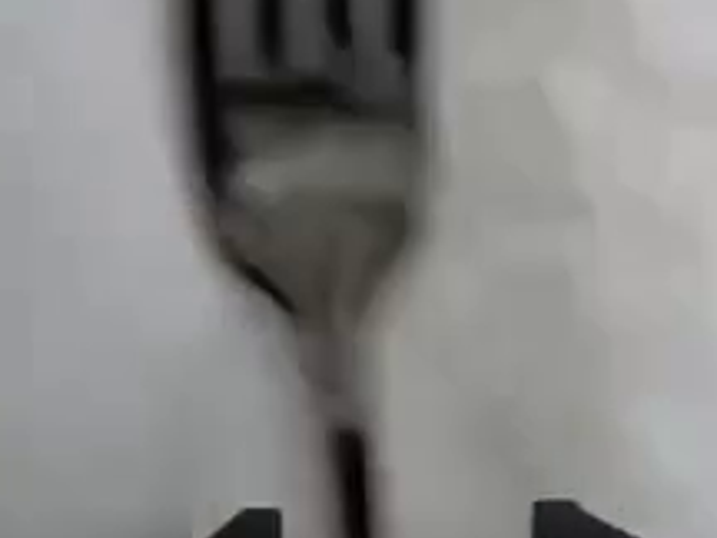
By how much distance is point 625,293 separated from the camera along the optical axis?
0.413 feet

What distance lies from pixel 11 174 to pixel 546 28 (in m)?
0.059

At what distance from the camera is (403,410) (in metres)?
0.118

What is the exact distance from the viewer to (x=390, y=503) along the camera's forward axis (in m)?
0.118

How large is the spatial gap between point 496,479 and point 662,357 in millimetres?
25

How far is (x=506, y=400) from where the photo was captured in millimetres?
122

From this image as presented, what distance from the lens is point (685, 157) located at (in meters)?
0.128

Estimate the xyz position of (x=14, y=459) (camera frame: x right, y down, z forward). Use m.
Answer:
(-0.035, 0.020, 0.107)

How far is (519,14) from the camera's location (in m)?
0.121

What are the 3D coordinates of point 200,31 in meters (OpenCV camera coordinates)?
(-0.016, -0.024, 0.112)

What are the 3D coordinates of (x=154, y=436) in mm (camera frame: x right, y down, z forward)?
(-21, 18, 111)

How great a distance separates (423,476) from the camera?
11.9 centimetres

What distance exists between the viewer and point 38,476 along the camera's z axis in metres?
0.108

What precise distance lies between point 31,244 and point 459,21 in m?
0.051

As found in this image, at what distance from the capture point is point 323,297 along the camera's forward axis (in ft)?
0.379

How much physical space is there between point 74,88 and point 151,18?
1.1 centimetres
